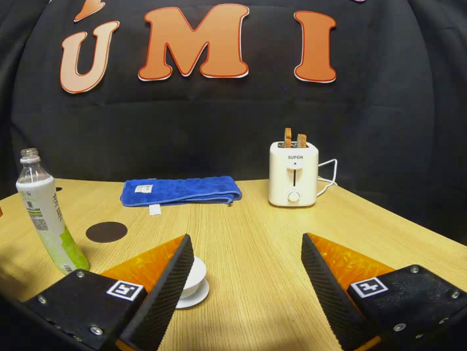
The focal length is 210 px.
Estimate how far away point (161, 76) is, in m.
0.66
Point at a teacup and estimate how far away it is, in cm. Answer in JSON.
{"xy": [194, 280], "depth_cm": 18.9}
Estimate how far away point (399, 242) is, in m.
0.29
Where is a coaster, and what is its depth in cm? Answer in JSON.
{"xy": [107, 231], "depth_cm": 34.6}
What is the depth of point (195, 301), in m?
0.18
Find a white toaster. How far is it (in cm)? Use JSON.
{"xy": [293, 181], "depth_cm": 52.3}
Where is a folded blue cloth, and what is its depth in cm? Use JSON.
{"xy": [179, 191], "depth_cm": 58.1}
